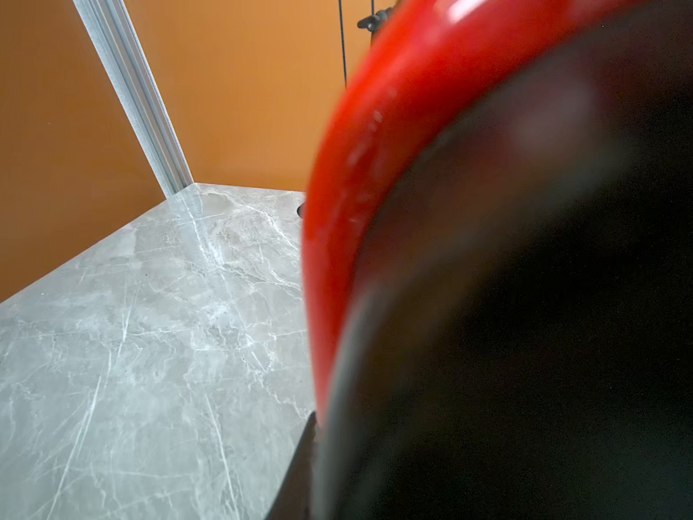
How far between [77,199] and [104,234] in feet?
0.189

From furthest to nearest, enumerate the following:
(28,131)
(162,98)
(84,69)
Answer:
1. (162,98)
2. (84,69)
3. (28,131)

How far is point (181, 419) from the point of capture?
0.205 metres

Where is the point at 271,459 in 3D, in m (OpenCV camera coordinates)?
(-0.046, 0.115, 0.181)

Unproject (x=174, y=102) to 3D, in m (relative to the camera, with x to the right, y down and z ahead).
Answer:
(-0.274, -0.235, 0.461)

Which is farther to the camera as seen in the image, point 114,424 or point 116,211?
point 116,211

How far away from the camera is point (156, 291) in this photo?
30.9 centimetres

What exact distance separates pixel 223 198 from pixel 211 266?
16.5cm

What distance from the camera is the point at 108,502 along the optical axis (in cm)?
17.3

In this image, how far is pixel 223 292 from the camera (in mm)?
299

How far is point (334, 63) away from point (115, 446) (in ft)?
1.324

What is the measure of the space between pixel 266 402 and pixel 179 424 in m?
0.059

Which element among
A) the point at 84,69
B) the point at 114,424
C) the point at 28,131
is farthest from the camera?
the point at 84,69

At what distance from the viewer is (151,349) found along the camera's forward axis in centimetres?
25.4

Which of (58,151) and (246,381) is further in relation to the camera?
(58,151)

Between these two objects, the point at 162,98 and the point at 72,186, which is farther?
the point at 162,98

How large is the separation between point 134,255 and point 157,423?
0.235m

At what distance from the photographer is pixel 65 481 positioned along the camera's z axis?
184mm

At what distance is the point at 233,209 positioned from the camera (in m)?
0.429

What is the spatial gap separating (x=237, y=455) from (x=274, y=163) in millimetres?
380

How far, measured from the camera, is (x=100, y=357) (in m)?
0.253

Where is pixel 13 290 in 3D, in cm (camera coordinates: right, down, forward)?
(-41.1, 3.5, 35.9)

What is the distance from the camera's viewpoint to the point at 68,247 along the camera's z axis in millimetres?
412
